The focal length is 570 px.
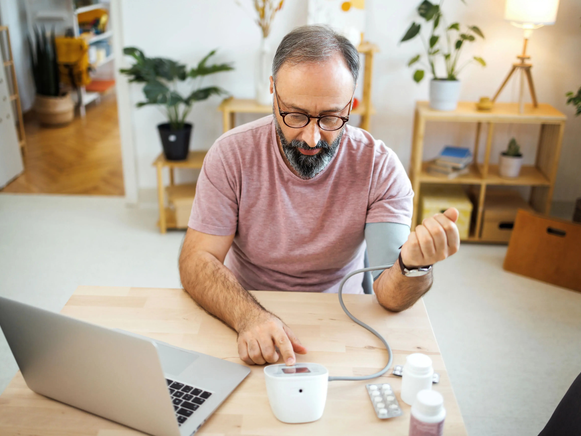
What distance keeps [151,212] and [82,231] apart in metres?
0.47

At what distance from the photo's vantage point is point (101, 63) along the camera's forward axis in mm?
6287

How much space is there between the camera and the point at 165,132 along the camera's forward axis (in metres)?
3.14

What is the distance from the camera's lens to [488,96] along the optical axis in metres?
3.32

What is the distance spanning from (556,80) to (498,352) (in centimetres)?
180

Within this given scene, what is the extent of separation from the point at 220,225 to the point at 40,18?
5038 millimetres

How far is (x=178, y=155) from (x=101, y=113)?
9.72 ft

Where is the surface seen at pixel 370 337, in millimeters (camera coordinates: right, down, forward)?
(160, 238, 1133)

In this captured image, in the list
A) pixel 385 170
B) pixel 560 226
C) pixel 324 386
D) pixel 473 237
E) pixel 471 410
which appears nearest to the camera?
pixel 324 386

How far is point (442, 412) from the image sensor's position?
79 cm

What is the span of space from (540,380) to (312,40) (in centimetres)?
157

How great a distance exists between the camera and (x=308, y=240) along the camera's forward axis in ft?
4.67

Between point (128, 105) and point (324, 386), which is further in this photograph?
point (128, 105)

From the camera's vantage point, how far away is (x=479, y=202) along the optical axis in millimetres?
3172

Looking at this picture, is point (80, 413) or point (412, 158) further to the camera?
point (412, 158)

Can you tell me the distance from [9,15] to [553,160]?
4.55m

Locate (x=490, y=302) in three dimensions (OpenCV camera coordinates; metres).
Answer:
(0.93, 0.39, 2.63)

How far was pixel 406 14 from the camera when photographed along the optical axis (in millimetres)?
3167

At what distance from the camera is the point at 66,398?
92 cm

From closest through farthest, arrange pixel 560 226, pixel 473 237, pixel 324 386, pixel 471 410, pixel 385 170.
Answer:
pixel 324 386 < pixel 385 170 < pixel 471 410 < pixel 560 226 < pixel 473 237

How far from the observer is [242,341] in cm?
108

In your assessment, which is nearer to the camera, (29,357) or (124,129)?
(29,357)

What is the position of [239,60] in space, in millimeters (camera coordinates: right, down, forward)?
(-299, -920, 3313)
